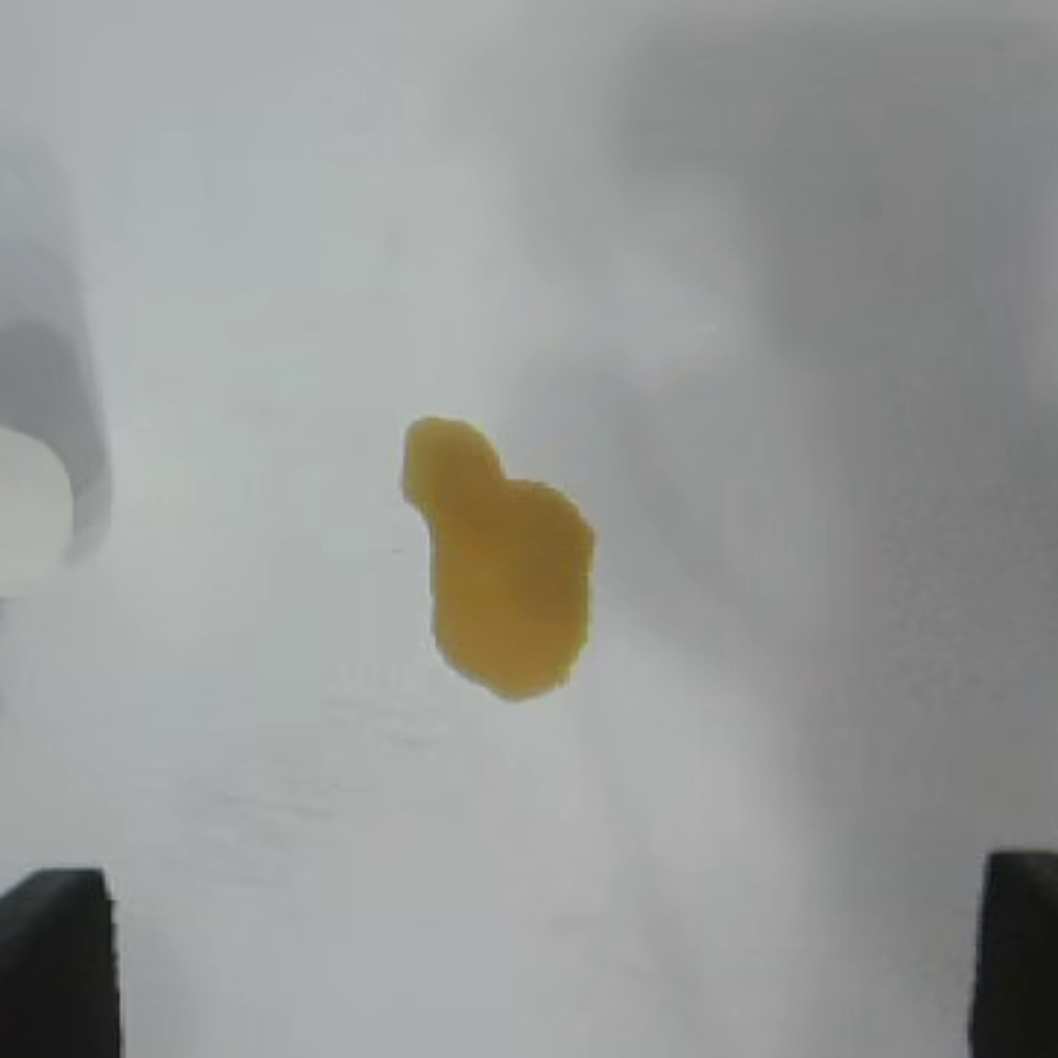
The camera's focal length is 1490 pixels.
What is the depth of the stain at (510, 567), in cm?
37.4
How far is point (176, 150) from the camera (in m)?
0.446
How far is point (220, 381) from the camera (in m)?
0.440
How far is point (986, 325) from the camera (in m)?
0.292
